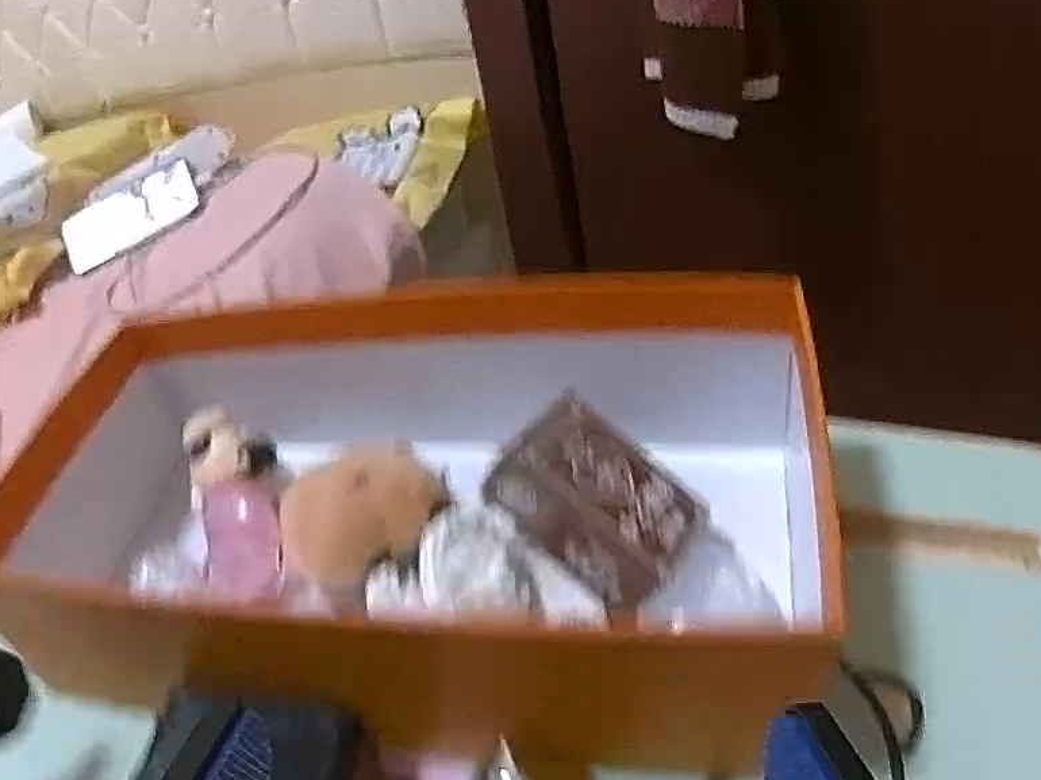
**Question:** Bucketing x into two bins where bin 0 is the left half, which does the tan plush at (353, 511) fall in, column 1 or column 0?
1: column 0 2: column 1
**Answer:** 1

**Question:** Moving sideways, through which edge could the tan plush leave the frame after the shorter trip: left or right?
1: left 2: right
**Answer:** 1

